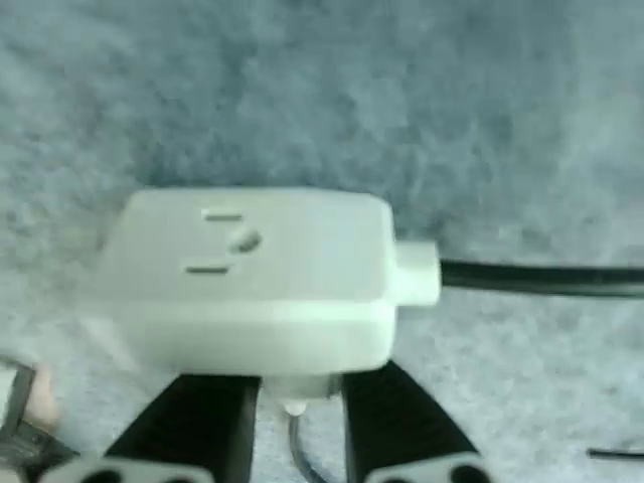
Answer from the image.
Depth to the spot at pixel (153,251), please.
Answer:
8.0 centimetres
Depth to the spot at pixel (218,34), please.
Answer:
7.9 centimetres
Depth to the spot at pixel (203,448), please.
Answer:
8.0 centimetres
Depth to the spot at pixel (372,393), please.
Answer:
9.5 centimetres
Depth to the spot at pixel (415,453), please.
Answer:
7.9 centimetres
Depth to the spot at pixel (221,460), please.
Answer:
7.8 centimetres
